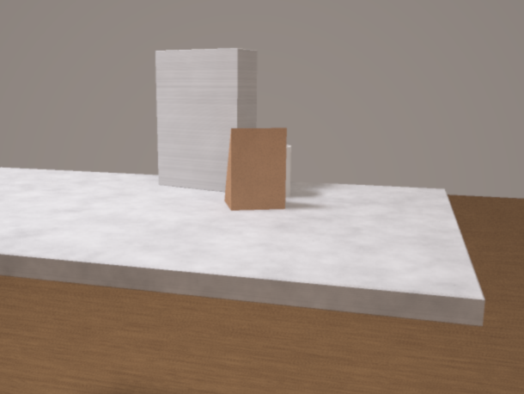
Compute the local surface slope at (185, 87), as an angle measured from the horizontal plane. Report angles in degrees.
90
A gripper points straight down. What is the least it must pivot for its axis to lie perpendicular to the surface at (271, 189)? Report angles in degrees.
90
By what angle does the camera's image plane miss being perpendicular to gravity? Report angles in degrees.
79
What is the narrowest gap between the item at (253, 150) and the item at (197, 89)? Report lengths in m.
0.065
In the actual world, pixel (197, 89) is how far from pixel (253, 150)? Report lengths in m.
0.235
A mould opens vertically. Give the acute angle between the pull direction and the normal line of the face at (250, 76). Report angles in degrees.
90
